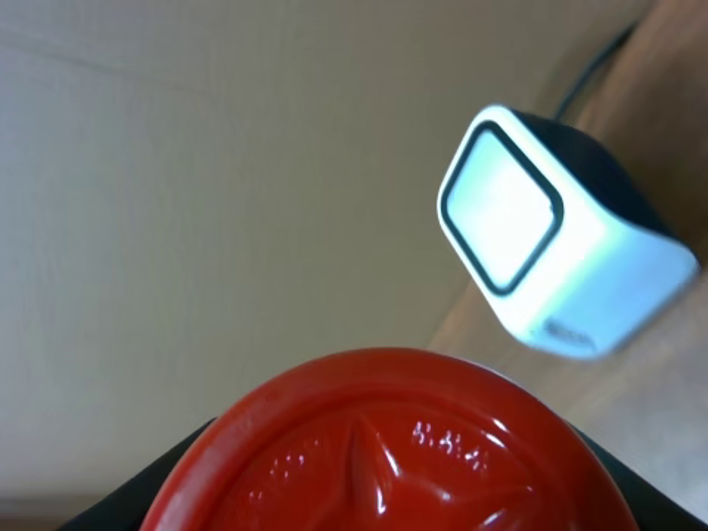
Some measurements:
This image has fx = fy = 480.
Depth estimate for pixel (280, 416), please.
7.1 cm, roughly.
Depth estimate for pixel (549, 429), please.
7.0 cm, roughly.
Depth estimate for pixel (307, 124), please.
33.0 cm, roughly.
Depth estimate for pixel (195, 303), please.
47.3 cm, roughly.
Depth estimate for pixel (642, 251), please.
20.5 cm, roughly.
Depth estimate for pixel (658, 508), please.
5.8 cm, roughly.
